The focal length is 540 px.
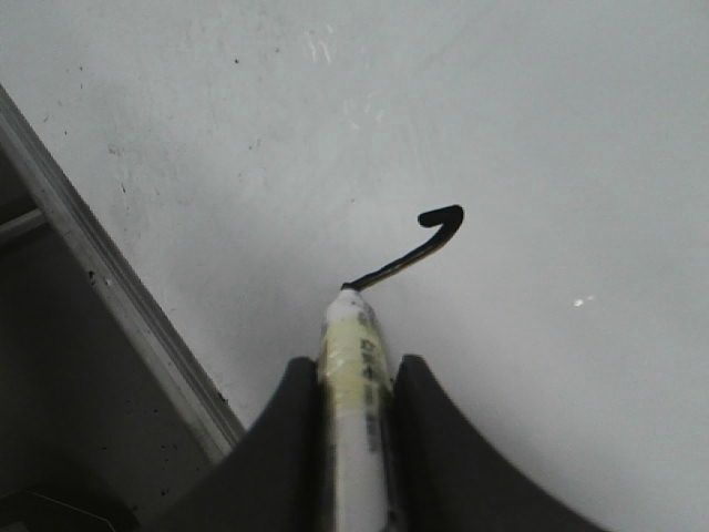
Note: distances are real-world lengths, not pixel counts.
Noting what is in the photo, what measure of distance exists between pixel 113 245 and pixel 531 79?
6.96 inches

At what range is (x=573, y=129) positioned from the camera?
0.488 feet

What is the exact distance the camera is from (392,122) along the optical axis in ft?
0.566

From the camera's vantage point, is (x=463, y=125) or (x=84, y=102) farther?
(x=84, y=102)

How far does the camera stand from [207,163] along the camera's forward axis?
0.206 meters

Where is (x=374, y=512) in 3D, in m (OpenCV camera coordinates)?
(0.002, 0.037, 0.079)

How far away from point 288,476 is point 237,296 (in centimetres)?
13.6

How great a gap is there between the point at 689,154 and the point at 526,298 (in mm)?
54

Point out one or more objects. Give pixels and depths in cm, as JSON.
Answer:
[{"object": "marker", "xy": [357, 366], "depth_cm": 11.3}]

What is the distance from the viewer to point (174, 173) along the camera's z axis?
0.702 ft

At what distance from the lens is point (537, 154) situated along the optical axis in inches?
6.02

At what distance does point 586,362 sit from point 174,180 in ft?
0.527

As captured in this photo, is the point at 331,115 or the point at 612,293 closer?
the point at 612,293

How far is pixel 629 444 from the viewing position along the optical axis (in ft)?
0.475

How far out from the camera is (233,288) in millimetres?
203

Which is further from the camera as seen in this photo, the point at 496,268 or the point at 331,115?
the point at 331,115

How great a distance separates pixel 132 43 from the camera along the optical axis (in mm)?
222

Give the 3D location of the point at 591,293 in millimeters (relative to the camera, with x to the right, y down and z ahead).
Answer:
(63, 11, 148)
